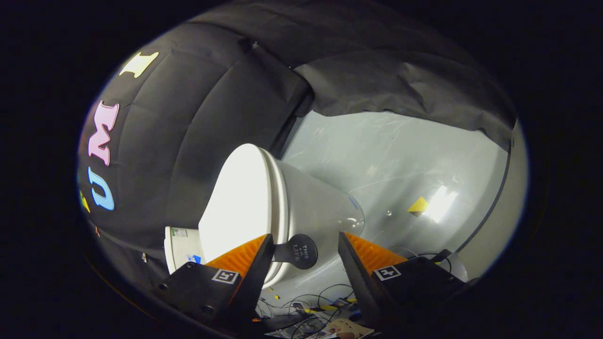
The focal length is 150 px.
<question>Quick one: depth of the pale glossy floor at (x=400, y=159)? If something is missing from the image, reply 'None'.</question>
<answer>36.8 cm.</answer>
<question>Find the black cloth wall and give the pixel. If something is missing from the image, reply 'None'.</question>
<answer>(x=188, y=118)</answer>
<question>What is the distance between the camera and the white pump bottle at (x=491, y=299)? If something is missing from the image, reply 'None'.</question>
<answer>None</answer>
